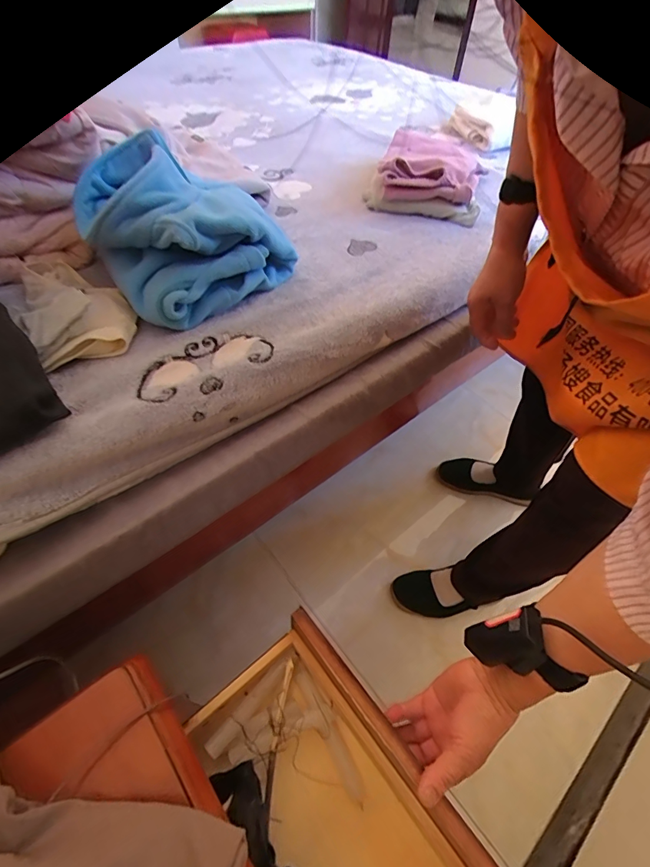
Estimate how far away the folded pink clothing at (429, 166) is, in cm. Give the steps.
Endpoints: (378, 167), (481, 167)
Real span ≈ 20.6 cm
Apparent span = 481 - 378 = 103 px
Focal length ≈ 400 px
Depth = focal length * real span / apparent span = 400 * 20.6 / 103 = 80.0 cm
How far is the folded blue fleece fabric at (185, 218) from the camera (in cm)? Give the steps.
Endpoints: (118, 143), (236, 306)
Real span ≈ 28.0 cm
Apparent span = sqrt((236 - 118)^2 + (306 - 143)^2) = 201 px
Depth = focal length * real span / apparent span = 400 * 28.0 / 201 = 55.7 cm
